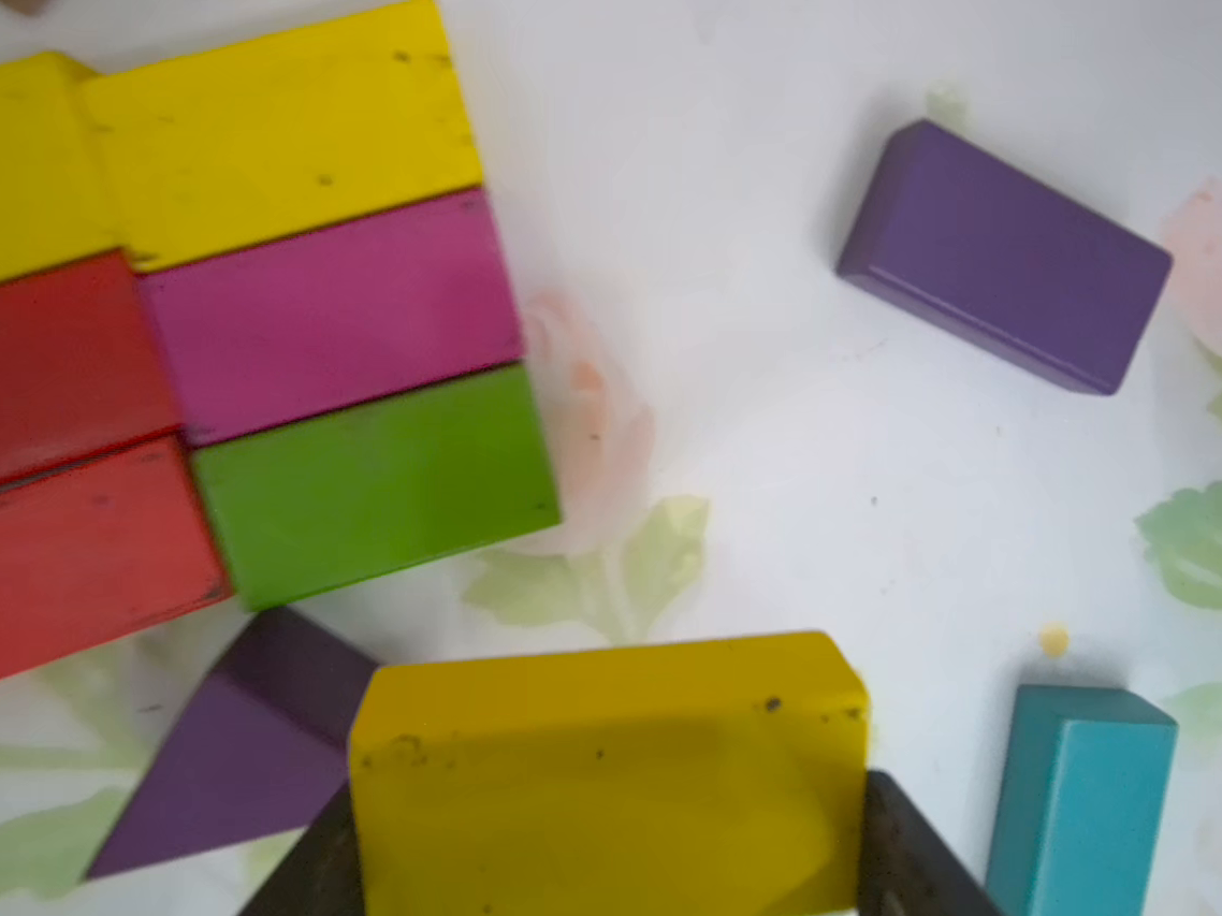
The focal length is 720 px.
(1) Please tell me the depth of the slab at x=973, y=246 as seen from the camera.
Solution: The camera sees the slab at x=973, y=246 at a depth of 14.1 centimetres.
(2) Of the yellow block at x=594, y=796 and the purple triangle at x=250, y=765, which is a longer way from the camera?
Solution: From the camera's viewpoint, the farther of the yellow block at x=594, y=796 and the purple triangle at x=250, y=765 is the purple triangle.
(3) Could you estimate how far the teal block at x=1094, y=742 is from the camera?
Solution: From the lens, the teal block at x=1094, y=742 is about 15.7 centimetres away.
